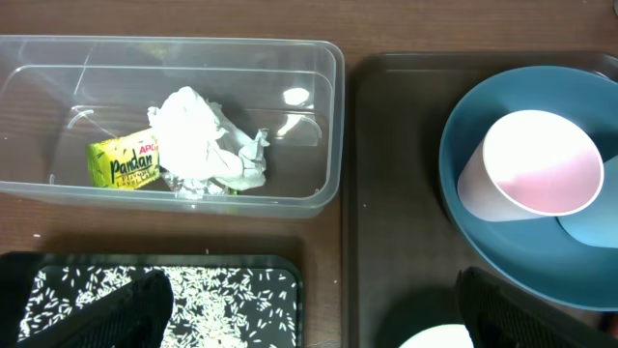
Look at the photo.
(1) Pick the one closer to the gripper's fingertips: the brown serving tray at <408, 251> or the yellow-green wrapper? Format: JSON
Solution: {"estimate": "brown serving tray"}
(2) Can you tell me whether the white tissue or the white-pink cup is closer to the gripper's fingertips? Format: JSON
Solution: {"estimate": "white tissue"}
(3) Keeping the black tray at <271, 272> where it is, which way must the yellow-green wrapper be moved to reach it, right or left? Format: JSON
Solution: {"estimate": "right"}
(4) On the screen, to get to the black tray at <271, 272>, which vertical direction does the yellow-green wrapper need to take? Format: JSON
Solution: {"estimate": "down"}
